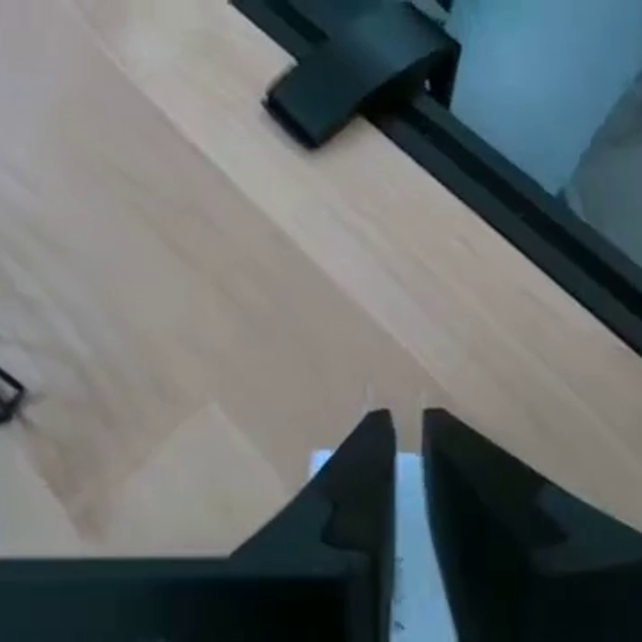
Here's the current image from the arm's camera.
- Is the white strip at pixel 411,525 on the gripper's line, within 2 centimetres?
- No
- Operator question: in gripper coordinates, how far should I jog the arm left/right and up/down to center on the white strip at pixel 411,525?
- Right 0.4 centimetres / down 3.0 centimetres
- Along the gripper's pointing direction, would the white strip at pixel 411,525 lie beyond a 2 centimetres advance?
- No
